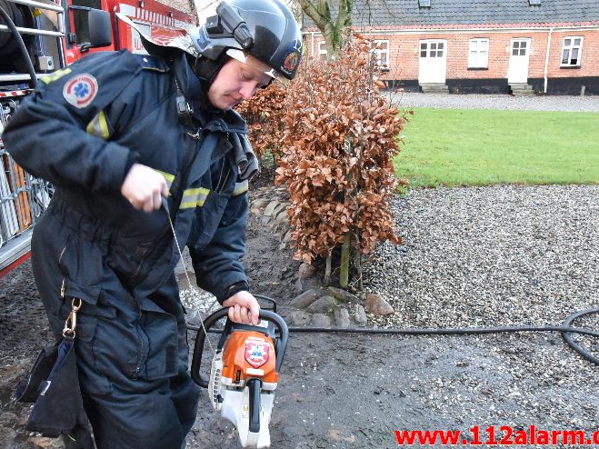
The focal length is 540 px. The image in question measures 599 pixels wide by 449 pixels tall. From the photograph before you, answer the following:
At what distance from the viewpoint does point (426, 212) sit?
272 inches

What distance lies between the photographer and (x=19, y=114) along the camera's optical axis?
153 centimetres

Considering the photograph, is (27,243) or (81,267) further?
(27,243)

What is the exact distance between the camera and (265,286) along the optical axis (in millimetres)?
4811

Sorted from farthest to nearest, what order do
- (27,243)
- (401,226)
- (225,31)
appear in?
(401,226) > (27,243) > (225,31)

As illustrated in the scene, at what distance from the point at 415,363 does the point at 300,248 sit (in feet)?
4.40

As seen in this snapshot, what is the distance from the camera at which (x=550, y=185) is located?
27.4ft

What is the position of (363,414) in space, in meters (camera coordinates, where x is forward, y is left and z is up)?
(3.13, -0.37, -1.09)

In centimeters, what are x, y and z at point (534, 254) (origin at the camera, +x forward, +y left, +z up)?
(553, -237, -30)

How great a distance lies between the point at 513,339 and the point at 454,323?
439 millimetres

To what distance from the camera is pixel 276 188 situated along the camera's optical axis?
7460 millimetres

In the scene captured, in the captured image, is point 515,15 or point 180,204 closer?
point 180,204

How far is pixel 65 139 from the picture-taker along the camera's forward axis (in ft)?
4.94

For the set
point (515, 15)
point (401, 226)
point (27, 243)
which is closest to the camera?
point (27, 243)

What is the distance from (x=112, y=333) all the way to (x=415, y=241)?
4435mm

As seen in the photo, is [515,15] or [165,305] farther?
[515,15]

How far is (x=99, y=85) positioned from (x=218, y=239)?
829mm

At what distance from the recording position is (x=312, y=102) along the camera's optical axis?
5.41 metres

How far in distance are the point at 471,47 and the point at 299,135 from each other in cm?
2710

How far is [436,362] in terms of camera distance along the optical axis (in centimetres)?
369

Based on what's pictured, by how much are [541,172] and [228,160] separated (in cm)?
833

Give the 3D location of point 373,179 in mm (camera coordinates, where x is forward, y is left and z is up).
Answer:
(4251, -577, 353)

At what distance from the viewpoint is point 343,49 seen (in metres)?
5.71
